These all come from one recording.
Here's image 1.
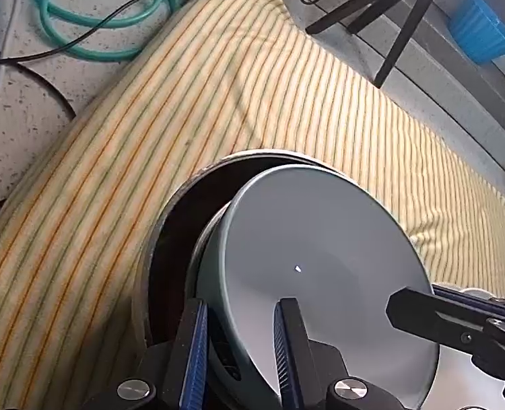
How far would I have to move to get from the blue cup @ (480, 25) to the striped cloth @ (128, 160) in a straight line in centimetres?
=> 51.9 cm
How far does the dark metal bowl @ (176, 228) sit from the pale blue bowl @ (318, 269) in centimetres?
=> 6.7 cm
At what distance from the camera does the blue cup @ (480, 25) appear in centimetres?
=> 48.1 cm
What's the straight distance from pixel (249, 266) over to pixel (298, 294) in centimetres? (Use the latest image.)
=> 3.0 cm
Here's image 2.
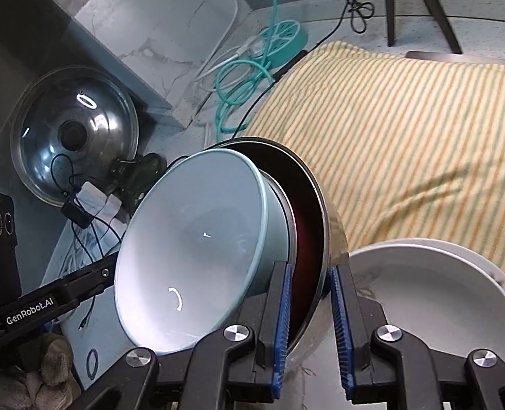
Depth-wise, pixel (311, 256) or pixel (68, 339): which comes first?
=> pixel (311, 256)
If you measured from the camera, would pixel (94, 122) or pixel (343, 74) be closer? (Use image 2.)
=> pixel (343, 74)
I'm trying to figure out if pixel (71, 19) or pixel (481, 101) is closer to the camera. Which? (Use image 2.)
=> pixel (481, 101)
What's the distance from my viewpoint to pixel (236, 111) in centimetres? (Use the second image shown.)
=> 53.2 cm
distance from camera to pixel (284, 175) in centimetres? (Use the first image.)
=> 16.1 cm
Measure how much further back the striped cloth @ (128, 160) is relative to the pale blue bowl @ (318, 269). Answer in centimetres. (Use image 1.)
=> 5.1 cm
